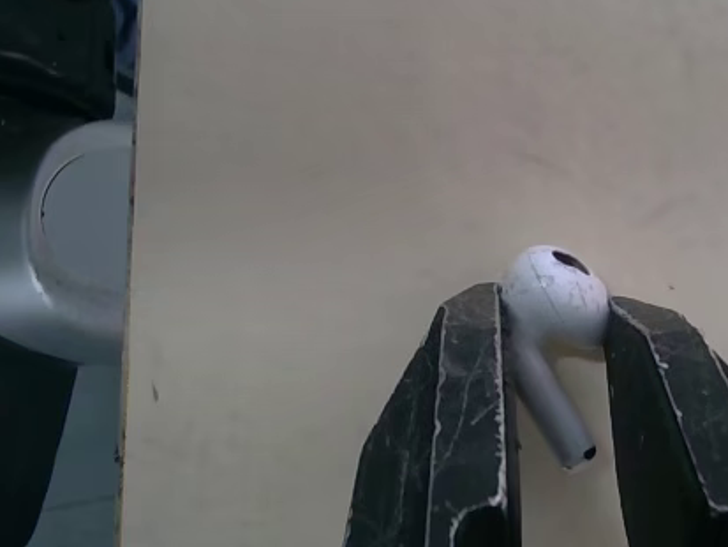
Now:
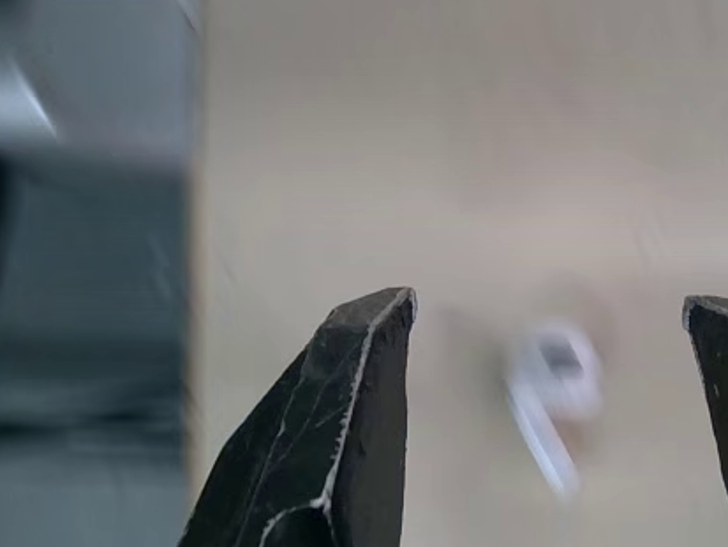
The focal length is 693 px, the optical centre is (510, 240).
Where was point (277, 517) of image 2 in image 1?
on the gripper
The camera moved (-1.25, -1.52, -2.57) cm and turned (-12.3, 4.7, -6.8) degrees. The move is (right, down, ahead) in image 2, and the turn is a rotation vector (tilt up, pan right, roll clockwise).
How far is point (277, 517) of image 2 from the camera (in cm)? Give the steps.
Same point in image 1: it moves with the camera, so can't triangulate
Depth ≈ 5.8 cm
